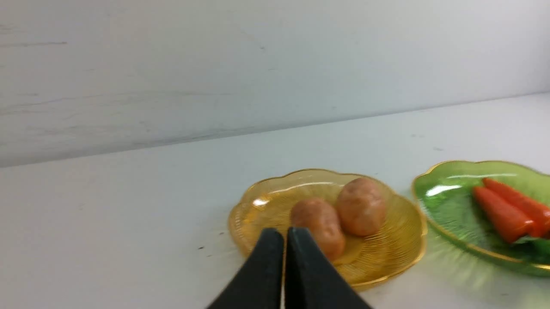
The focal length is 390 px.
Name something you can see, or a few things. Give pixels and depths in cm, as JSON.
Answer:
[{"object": "carrots", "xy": [501, 215], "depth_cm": 50.6}, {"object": "amber plate", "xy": [387, 249], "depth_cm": 47.5}, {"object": "green plate", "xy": [447, 205], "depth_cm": 56.8}]

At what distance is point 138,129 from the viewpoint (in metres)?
0.76

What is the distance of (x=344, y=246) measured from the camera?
48.4 centimetres

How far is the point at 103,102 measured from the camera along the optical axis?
71.3cm

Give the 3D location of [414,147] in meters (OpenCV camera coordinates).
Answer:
(0.274, -0.024, 0.774)

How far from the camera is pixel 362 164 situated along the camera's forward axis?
705 millimetres

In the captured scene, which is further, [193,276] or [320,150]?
[320,150]

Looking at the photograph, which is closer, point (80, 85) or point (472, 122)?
point (80, 85)

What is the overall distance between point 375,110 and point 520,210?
0.44 meters

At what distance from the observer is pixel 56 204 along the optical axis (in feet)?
1.94

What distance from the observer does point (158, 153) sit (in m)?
0.74

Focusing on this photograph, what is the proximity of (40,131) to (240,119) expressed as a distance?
37.0cm

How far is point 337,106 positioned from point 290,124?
0.369 feet

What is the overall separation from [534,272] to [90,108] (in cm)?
72.0

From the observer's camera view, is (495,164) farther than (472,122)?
No

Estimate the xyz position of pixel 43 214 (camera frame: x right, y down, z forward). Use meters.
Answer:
(-0.341, 0.081, 0.569)

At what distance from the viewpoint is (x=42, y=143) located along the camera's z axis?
717 mm

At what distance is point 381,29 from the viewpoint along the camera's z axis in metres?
0.80
